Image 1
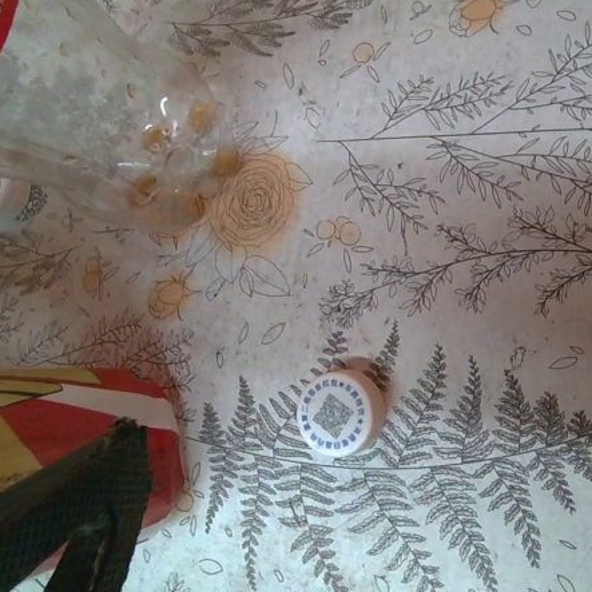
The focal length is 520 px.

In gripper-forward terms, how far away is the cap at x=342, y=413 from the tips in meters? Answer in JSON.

{"estimate_m": 0.068}

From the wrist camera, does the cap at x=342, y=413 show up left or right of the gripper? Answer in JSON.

{"estimate": "left"}

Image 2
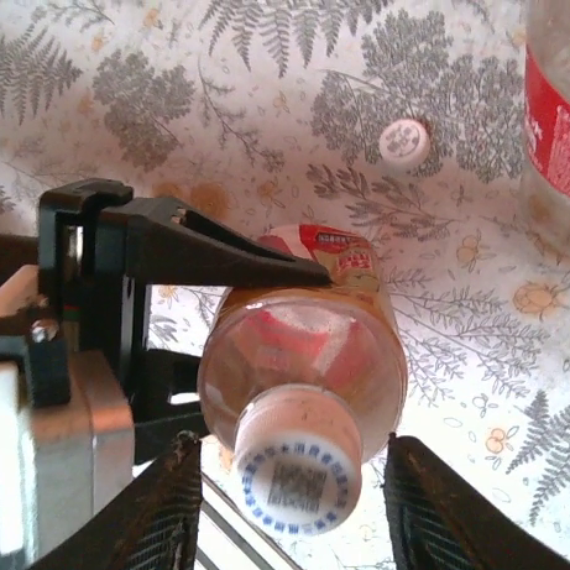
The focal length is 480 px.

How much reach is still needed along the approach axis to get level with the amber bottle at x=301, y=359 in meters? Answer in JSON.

{"estimate_m": 0.043}

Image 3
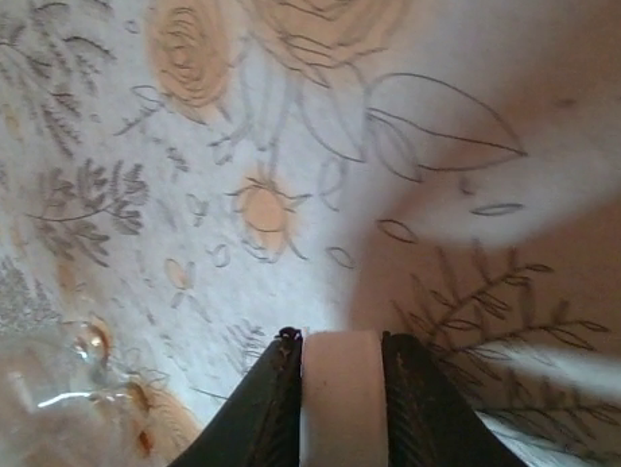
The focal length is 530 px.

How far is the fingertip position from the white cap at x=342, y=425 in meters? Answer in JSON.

{"estimate_m": 0.018}

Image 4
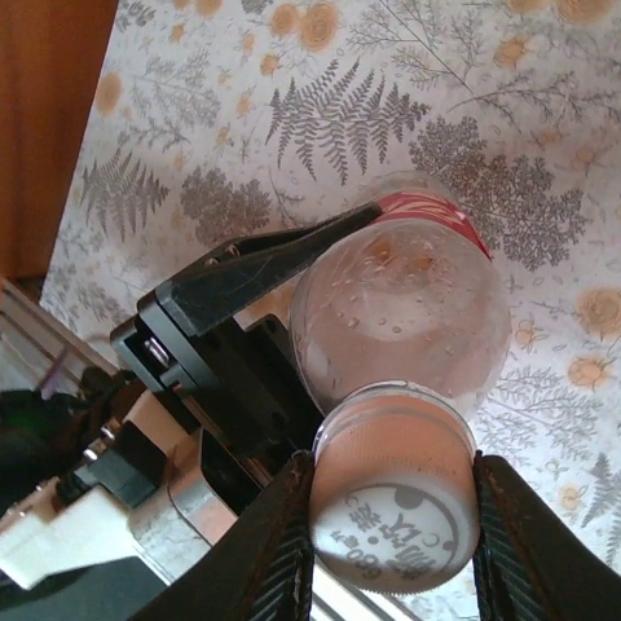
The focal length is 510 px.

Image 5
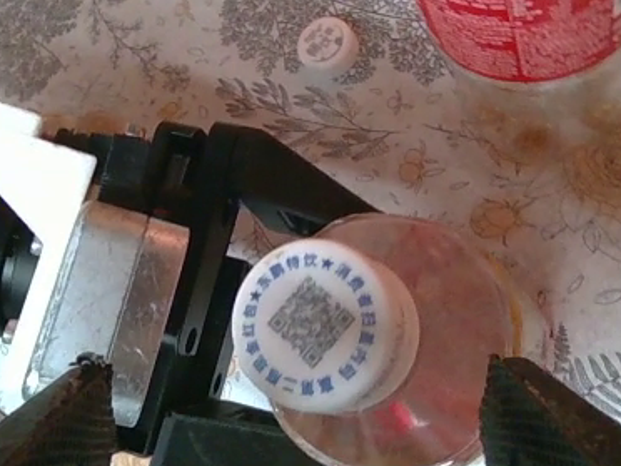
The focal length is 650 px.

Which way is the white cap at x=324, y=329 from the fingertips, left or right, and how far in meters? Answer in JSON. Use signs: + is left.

{"left_m": -0.005}

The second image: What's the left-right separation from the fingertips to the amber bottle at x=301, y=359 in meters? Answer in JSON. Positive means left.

{"left_m": -0.003}

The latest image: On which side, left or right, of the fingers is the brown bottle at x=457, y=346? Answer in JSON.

{"estimate": "right"}

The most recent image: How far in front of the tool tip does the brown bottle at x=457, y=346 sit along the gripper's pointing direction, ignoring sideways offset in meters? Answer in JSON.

{"estimate_m": 0.035}

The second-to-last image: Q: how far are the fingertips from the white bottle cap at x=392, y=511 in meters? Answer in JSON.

{"estimate_m": 0.011}

